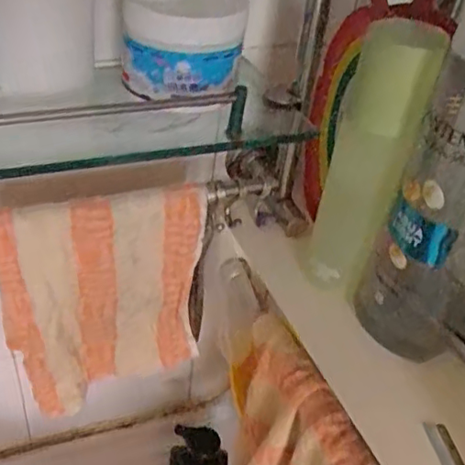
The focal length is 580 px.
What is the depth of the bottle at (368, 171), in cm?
35.8
